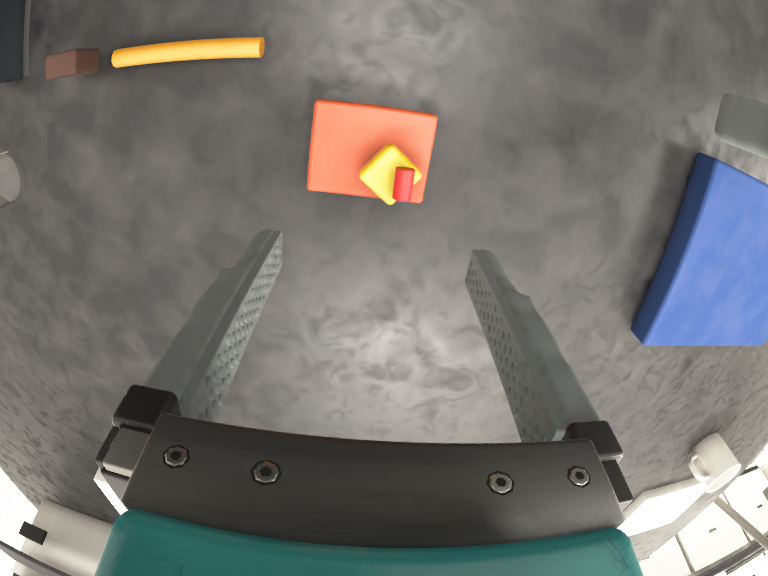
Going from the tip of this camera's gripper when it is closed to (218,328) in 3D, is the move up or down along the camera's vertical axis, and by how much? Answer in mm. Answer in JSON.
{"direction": "down", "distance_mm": 24}

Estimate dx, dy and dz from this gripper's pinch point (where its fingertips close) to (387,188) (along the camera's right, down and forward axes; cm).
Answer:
(0.6, -5.8, 10.7)

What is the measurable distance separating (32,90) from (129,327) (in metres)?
0.28

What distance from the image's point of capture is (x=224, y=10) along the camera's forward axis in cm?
23.0

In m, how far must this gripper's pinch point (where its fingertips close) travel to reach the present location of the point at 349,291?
0.20

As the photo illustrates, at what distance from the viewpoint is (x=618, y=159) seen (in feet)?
0.99

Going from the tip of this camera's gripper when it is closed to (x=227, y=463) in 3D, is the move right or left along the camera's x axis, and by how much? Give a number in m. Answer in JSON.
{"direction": "left", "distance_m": 0.021}

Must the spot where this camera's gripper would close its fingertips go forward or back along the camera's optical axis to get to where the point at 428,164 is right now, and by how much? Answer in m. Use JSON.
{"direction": "forward", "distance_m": 0.116}

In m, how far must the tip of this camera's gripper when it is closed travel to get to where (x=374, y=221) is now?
0.17

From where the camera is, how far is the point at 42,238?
12.27 inches

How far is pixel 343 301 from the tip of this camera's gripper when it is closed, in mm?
203

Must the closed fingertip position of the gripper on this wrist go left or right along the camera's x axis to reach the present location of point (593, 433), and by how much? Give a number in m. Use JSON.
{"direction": "right", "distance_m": 0.051}

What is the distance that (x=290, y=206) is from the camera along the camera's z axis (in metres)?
0.32

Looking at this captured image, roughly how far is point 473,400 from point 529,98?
33.2 cm

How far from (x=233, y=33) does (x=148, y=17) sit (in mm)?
81

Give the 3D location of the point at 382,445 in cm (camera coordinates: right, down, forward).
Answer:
(0.0, 2.6, 6.1)

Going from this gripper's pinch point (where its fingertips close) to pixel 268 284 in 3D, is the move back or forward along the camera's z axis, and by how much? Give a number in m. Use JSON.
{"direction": "back", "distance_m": 0.023}

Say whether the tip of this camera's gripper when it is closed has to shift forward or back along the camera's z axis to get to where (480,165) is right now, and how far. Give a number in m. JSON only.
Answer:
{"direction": "forward", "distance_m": 0.137}

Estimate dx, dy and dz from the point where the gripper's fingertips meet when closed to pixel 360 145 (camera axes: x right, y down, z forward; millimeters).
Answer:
(-14, -90, 105)

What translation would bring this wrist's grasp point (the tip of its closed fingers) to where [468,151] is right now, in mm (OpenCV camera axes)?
(72, -97, 131)
